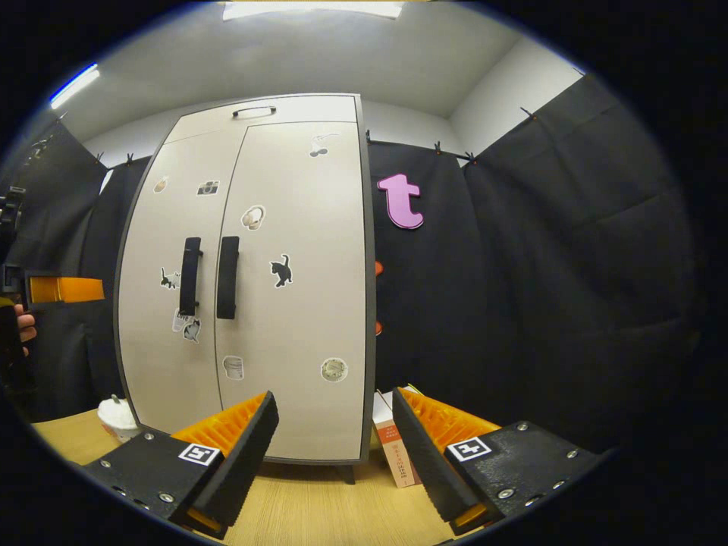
Distance to the point at column 497, row 274 exceeds distance to the point at column 152, row 304 by how much? (in mm) No need to be exact. Just the number.
=> 558
Distance to the point at column 459, row 315 exceeds distance to the shut shoe cabinet at column 269, row 303 by how much? (in mm) No need to be exact. Just the number.
=> 526
Distance to the point at column 439, row 397 exceeds distance to the point at column 340, row 393 by how much? (in mm) No need to be exact. Just the number.
=> 449
